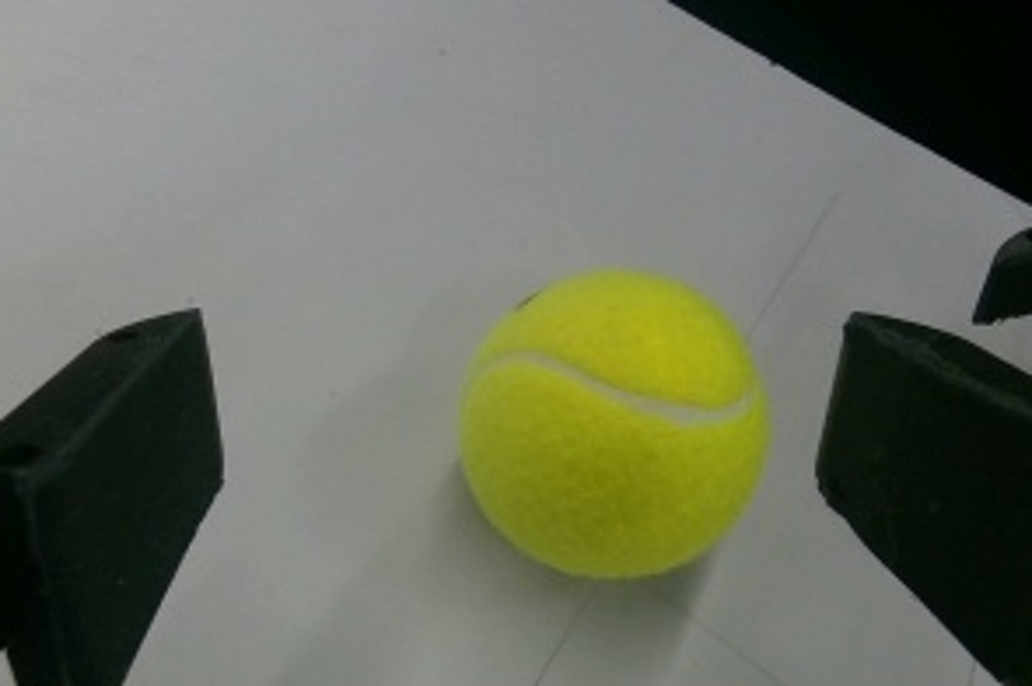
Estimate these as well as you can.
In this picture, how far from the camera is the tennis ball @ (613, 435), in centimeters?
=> 13.8
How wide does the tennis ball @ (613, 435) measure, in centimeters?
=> 5.9
